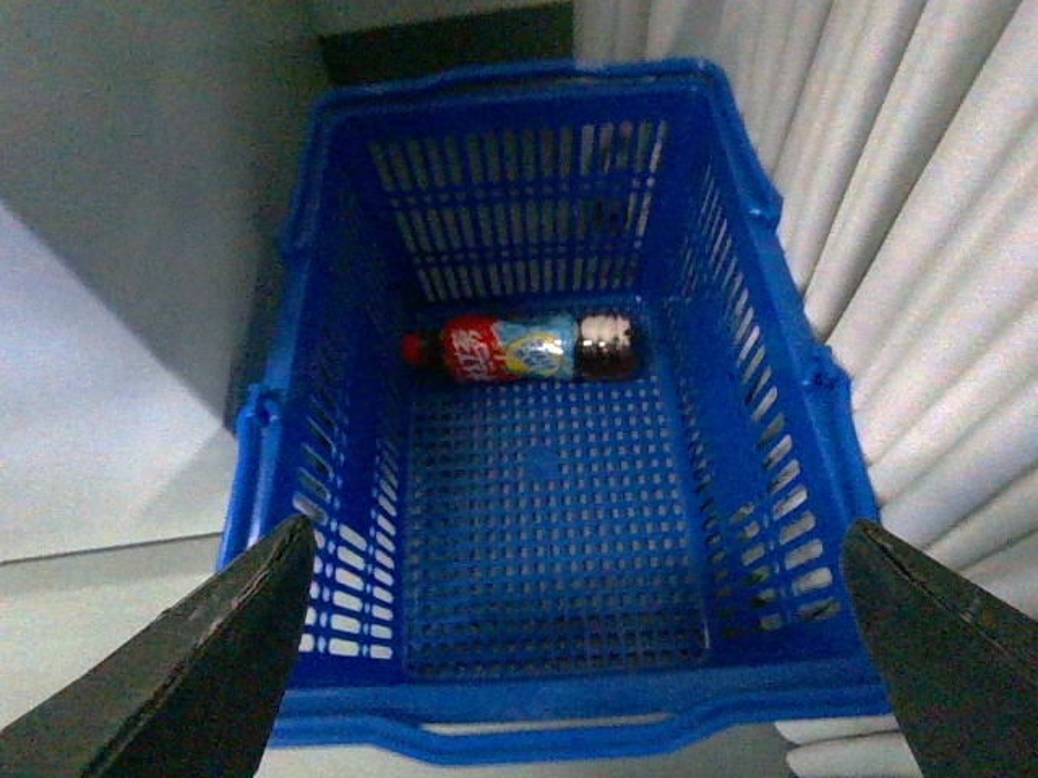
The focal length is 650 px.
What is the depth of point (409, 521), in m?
0.588
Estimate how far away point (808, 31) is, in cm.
34.5
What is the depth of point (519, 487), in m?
0.600
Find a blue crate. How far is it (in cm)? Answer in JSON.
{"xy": [607, 558], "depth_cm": 56.3}
